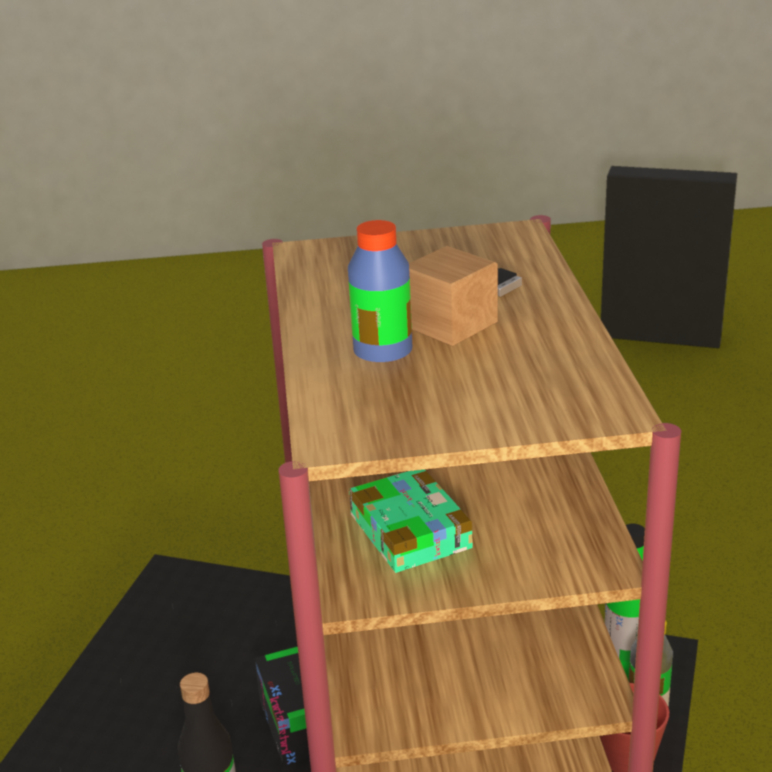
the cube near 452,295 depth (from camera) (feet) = 3.2
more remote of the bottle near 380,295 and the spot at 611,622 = spot at 611,622
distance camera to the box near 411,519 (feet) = 3.2
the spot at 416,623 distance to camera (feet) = 3.1
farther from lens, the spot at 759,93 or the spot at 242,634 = spot at 759,93
